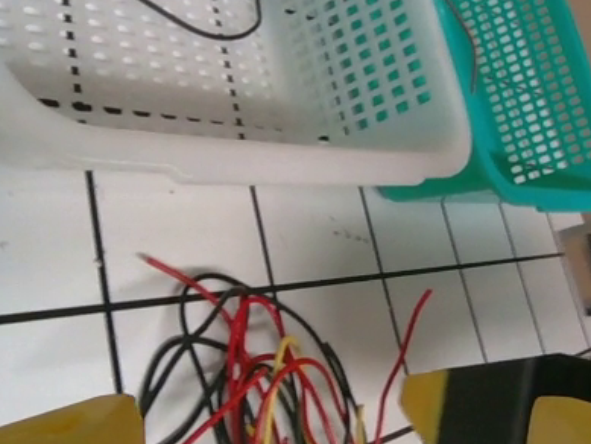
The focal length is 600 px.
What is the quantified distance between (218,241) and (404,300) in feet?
0.517

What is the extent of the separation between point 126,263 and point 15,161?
0.067m

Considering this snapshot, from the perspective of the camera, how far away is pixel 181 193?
1.060 ft

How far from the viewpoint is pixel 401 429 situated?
14.96 inches

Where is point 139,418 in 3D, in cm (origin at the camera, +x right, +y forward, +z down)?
(-2.4, 9.4, 3.0)

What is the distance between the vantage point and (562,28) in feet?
1.785

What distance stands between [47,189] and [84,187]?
1.7cm

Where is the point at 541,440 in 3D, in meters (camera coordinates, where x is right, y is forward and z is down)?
(0.037, 0.089, 0.033)

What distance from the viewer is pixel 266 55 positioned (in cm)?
39.4

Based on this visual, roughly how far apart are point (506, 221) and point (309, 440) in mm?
327

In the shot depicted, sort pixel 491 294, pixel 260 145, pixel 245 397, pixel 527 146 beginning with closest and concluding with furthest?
pixel 260 145, pixel 245 397, pixel 491 294, pixel 527 146

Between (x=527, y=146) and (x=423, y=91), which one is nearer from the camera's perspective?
(x=423, y=91)

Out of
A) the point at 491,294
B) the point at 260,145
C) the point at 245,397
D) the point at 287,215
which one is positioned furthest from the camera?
the point at 491,294

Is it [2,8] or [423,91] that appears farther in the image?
[423,91]

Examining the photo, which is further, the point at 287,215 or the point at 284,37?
the point at 284,37

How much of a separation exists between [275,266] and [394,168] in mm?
106

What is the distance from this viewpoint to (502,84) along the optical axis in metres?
0.575

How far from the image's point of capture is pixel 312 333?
35.0 cm

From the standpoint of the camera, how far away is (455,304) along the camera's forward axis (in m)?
0.461

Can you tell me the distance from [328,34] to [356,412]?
23.3 cm

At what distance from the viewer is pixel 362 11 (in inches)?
14.57

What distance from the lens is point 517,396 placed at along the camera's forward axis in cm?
24.0

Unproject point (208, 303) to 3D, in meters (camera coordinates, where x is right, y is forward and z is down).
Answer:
(-0.044, 0.314, 0.042)
